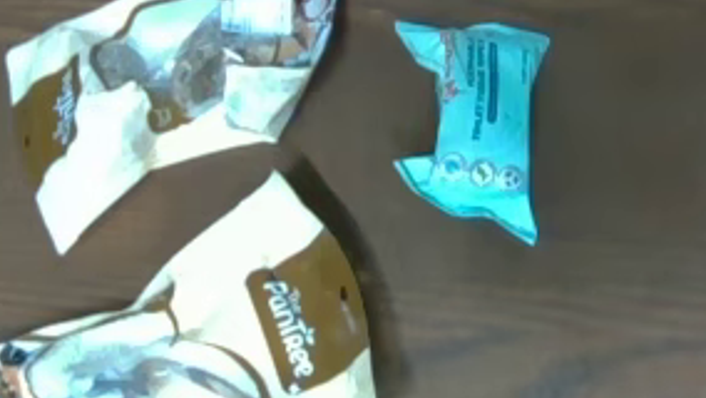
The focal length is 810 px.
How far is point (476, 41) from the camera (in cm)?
42.7
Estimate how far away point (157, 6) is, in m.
0.495
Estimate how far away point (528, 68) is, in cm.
43.1
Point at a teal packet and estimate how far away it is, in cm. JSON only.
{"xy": [473, 177], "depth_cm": 40.4}
